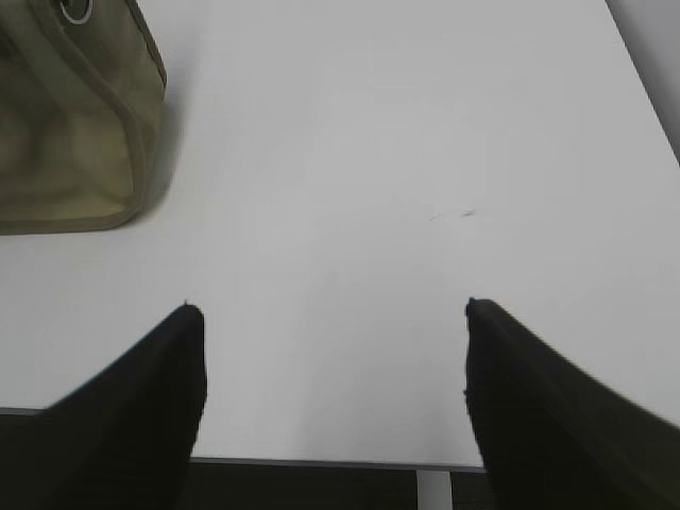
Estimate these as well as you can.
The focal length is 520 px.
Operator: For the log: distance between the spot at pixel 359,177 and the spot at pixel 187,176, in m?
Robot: Roughly 0.134 m.
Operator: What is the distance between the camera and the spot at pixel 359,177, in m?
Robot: About 0.403 m from the camera.
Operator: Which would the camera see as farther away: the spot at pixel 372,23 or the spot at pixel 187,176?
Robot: The spot at pixel 372,23, it's more distant.
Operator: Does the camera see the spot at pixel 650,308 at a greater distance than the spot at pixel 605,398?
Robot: Yes
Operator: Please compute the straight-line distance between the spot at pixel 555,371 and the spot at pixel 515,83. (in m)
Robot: About 0.422 m apart.
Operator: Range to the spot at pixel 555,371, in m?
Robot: 0.088 m or so.
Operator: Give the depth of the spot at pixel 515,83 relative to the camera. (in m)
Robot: It's roughly 0.462 m from the lens.
